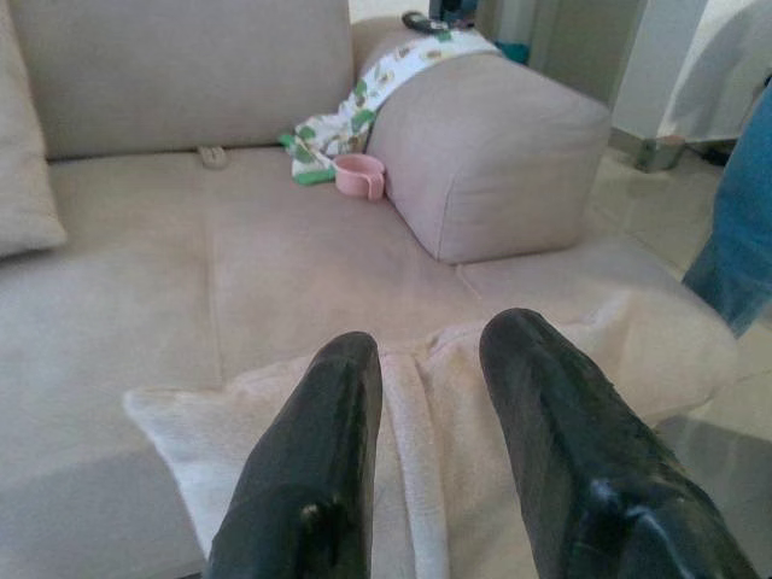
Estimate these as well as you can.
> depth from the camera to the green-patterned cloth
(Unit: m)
0.808 m.
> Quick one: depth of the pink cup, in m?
0.717 m.
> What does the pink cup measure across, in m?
0.071 m.
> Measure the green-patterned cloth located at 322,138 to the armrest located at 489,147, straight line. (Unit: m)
0.359 m.
